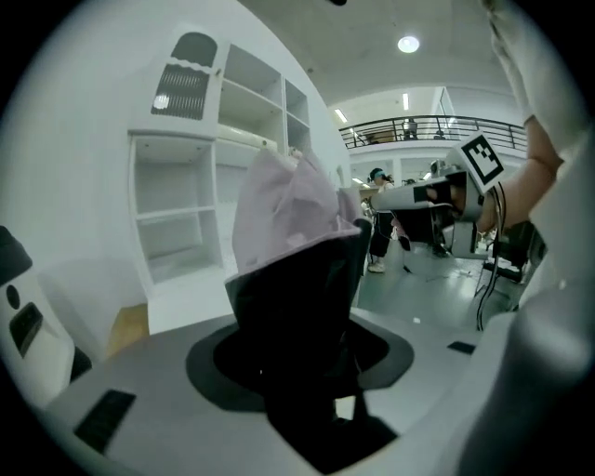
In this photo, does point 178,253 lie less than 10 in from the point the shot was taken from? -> no
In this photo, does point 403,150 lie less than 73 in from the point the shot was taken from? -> no
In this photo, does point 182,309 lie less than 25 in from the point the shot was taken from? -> yes
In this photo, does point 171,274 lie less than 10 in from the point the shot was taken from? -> no
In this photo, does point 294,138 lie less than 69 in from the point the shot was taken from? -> yes
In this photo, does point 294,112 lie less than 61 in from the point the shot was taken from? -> yes
